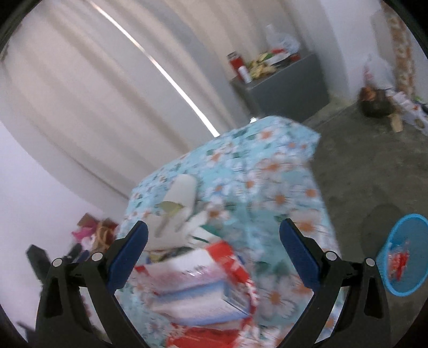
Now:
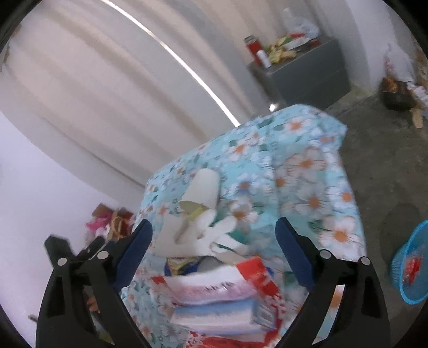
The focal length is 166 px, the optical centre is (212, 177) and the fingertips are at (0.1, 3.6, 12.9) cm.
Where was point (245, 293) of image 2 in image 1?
[216, 276]
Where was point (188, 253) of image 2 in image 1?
[167, 245]
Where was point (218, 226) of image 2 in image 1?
[193, 220]
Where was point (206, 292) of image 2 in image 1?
[182, 277]
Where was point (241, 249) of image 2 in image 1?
[213, 239]
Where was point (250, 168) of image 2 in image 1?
[224, 173]
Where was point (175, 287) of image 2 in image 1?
[154, 273]
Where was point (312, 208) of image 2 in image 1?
[279, 204]
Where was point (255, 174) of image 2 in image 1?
[228, 178]
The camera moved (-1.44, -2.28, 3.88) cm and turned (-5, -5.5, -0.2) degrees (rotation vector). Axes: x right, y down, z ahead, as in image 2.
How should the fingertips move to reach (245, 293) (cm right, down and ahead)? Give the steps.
In image 1: (216, 276)
Lens distortion: too large to triangulate
Estimated depth ≈ 14.7 cm
Right of the camera ≈ 3.7 cm
Down from the camera ≈ 12.8 cm
Offset = (right, down, depth) - fingertips = (3.7, 12.8, 14.7) - (0.1, 3.6, 12.9) = (3.6, 9.2, 1.8) cm
Would the fingertips close on that exact spot? no
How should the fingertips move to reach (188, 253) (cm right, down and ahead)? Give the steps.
In image 1: (167, 245)
Lens distortion: small
With the camera's turn undone = (167, 245) rotated by (5, 5.5, 0.2) degrees = (185, 227)
Shift in y = 227 - 253 = -26 px
Pixels from centre = 227 - 177 = 50 px
Depth = (focal length × move down - pixels from centre × move ahead) / shift = (166 × (-2.28) - 50 × 3.88) / (-26) = (-378.48 - 194) / (-26) = -572.48 / (-26) = 22.0 cm
Right of the camera ≈ -3.3 cm
Down from the camera ≈ 11.1 cm
Offset = (right, down, depth) - fingertips = (-3.3, 11.1, 22.0) - (0.1, 3.6, 12.9) = (-3.4, 7.5, 9.1) cm
Would the fingertips close on that exact spot? no
